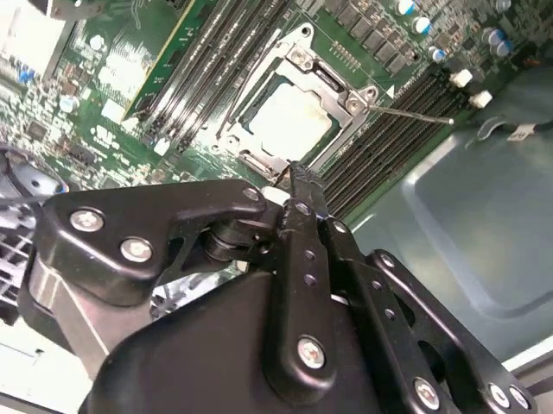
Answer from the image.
Which is closest to the camera between the thin metal rod @ (411, 114) and the spot at pixel (469, 273)?
=> the spot at pixel (469, 273)
Which is closest to the camera between the spot at pixel (134, 46) and the spot at pixel (178, 178)?
=> the spot at pixel (134, 46)
Which is closest to the camera between the spot at pixel (287, 159) and the spot at pixel (480, 288)?
=> the spot at pixel (480, 288)
Which is closest to the camera between the spot at pixel (470, 361) and the spot at pixel (233, 111)?
=> the spot at pixel (470, 361)
What distance is there between the spot at pixel (233, 111) and the spot at pixel (134, 46) (inches)?
=> 2.8 inches
What is the direct line distance between the thin metal rod @ (411, 114) and the spot at pixel (480, 288) (inches)?
=> 4.6 inches
Next, the distance between the spot at pixel (178, 178) and the spot at pixel (470, 361). Give it in inches.
=> 8.4 inches
What distance separates the spot at pixel (287, 159) from the spot at pixel (469, 273) (inches)?
=> 5.0 inches
